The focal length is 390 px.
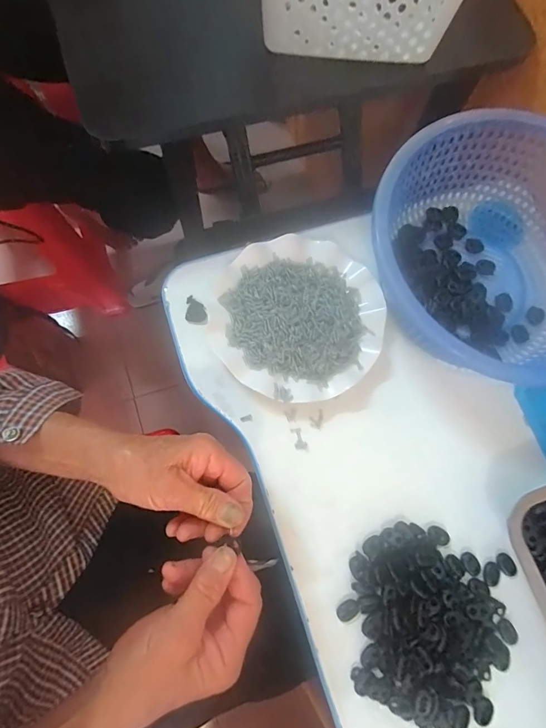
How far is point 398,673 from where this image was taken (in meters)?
0.343

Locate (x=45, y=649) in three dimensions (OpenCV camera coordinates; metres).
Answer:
(-0.199, 0.250, 0.340)

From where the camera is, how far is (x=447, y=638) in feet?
1.137

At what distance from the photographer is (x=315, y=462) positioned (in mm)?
399

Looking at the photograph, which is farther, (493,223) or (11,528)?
(493,223)

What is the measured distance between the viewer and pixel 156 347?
104.3cm

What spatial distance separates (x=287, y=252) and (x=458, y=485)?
31.0 cm

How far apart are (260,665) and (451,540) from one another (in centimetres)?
26.3

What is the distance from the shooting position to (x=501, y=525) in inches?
15.34

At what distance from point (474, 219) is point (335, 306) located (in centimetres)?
23.4

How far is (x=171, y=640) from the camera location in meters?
0.251

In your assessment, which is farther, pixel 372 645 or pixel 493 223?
pixel 493 223

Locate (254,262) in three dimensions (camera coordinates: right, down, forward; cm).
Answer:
(-2.0, -11.2, 42.9)

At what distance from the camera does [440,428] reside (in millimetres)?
420

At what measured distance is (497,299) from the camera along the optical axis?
44.7 centimetres

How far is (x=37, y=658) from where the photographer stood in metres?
0.333

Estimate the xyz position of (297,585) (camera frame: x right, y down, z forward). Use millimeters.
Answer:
(23, 211, 369)

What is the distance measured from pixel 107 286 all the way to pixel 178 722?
2.976ft

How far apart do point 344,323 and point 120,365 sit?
2.641 feet

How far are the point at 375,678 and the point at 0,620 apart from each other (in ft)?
1.031

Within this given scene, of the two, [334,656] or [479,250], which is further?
[479,250]
